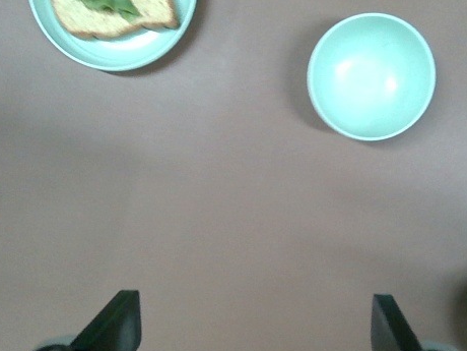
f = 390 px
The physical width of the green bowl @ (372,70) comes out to 13.7 cm.
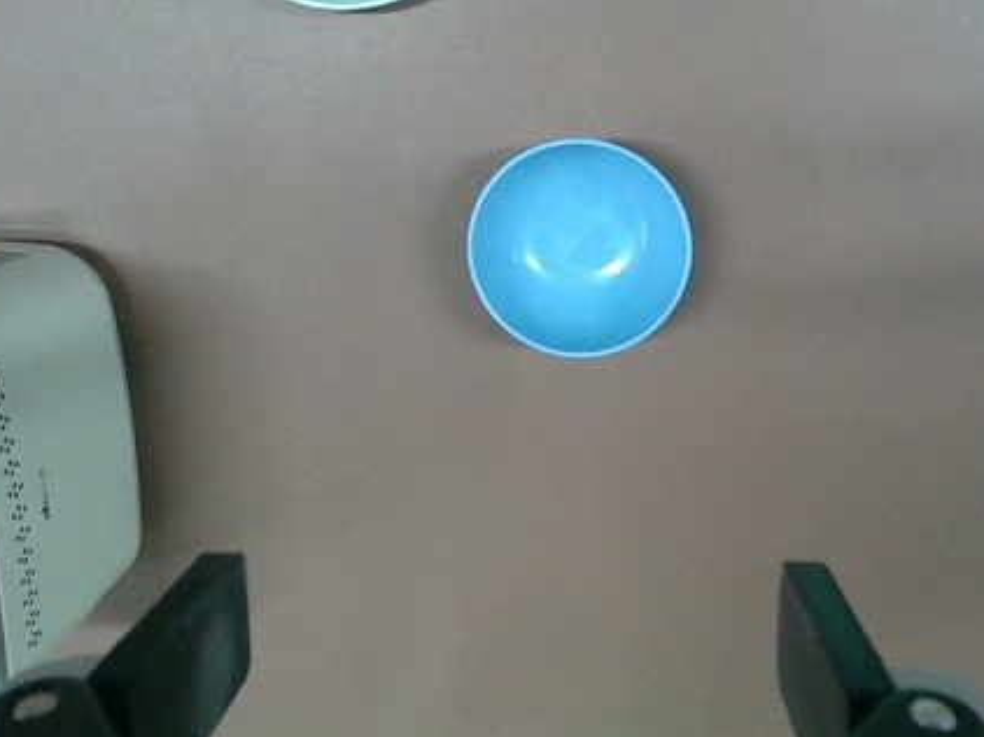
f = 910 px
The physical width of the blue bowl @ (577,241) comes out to 13.8 cm.
